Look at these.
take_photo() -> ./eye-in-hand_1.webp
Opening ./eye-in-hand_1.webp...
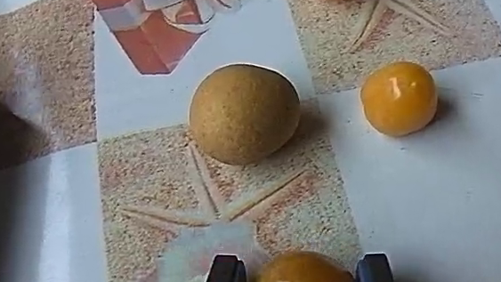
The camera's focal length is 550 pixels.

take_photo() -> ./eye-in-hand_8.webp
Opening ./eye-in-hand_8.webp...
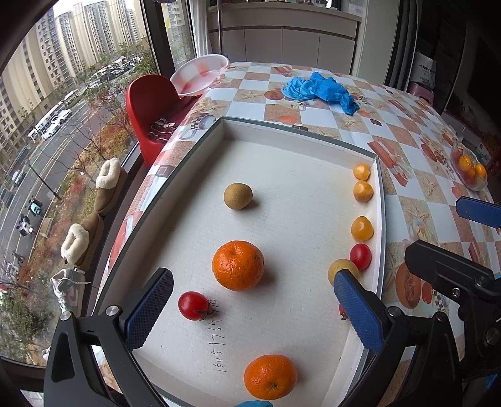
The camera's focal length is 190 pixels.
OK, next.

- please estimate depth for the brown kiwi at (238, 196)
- 17.8 cm
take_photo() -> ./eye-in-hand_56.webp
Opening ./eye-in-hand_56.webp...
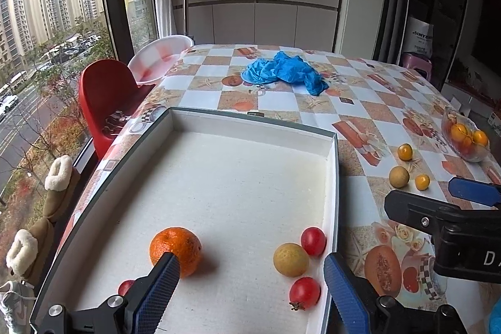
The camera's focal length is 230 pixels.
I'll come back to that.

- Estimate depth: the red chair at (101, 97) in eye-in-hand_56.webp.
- 68.3 cm
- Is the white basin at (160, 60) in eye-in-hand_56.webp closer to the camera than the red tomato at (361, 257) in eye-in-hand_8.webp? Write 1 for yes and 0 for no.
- 0
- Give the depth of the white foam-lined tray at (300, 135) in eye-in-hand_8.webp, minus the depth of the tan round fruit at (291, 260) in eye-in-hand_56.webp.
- 5.9 cm
